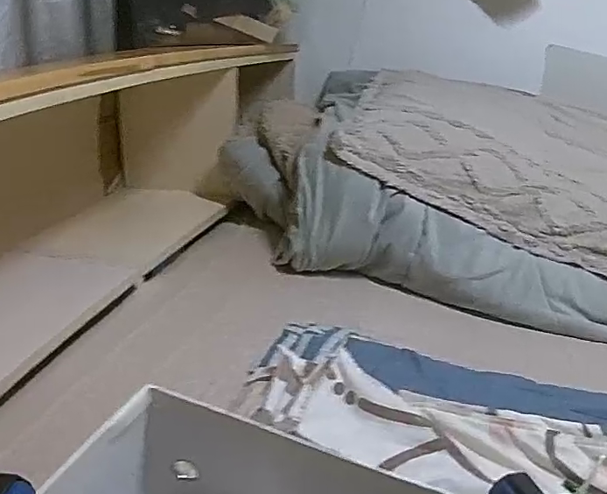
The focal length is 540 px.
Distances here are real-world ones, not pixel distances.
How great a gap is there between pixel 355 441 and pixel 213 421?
0.622 ft

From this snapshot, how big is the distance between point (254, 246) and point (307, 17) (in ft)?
1.993

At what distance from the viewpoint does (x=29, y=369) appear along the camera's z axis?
50.2 centimetres

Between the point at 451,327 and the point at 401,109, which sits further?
the point at 401,109

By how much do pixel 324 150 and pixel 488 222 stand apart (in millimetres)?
267

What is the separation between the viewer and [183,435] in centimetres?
34.1

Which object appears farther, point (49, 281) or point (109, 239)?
point (109, 239)

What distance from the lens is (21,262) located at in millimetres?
713

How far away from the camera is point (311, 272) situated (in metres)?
0.814

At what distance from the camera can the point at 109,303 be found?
670 millimetres

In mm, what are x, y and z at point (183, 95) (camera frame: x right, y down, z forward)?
(-213, -280, 940)

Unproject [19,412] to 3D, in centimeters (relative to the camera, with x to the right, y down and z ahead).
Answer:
(-28.2, 15.9, 46.3)

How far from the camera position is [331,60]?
1.185 meters

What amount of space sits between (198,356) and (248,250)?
0.305m

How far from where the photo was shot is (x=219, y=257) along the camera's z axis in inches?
32.60

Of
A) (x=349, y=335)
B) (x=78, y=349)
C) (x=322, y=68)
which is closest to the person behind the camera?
(x=78, y=349)

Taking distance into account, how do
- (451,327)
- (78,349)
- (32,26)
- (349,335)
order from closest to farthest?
(78,349) → (349,335) → (451,327) → (32,26)

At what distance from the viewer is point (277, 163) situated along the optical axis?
2.883 feet

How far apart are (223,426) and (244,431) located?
0.048 feet

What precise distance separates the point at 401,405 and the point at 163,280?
0.397 meters

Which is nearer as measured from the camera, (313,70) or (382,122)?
(382,122)

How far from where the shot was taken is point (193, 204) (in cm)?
95.6

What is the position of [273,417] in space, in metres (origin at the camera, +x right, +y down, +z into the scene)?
(-0.027, 0.154, 0.471)
